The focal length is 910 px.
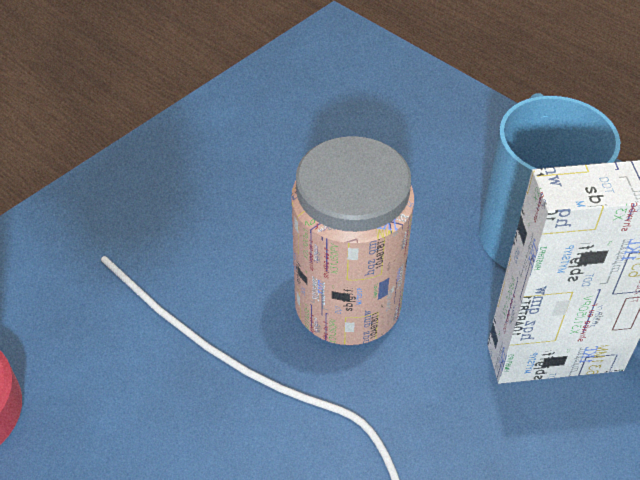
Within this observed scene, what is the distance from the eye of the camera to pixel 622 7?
1978 millimetres

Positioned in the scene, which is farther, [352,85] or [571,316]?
[352,85]

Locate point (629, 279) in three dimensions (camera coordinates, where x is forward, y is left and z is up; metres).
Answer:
(0.555, -0.189, -0.024)

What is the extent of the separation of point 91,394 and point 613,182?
37.2 centimetres

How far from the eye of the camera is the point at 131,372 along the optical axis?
64.1cm

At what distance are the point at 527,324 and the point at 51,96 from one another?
141.8 centimetres

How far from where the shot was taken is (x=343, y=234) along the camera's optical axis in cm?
56.1

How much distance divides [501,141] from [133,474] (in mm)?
336

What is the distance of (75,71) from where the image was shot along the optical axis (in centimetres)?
183.8

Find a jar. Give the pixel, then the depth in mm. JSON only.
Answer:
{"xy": [351, 238], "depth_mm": 561}

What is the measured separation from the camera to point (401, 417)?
61.9 centimetres

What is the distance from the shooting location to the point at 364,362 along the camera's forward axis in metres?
0.647

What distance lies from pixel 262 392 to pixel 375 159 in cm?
18.2

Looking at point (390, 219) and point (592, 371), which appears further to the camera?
point (592, 371)

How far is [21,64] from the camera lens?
1.851 meters

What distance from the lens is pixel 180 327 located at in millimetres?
660

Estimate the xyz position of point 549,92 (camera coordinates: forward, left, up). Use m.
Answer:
(1.798, -0.454, 0.292)

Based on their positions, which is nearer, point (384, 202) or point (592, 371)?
point (384, 202)
